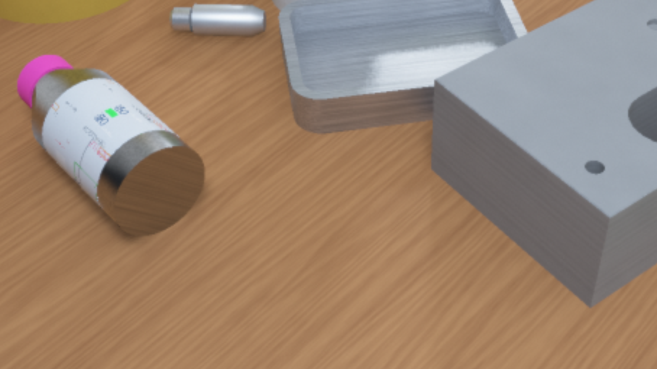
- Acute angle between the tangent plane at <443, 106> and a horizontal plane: 90 degrees
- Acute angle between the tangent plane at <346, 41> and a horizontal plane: 0 degrees
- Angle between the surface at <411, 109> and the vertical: 0 degrees
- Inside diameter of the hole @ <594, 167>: 0.008 metres
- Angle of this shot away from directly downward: 45 degrees
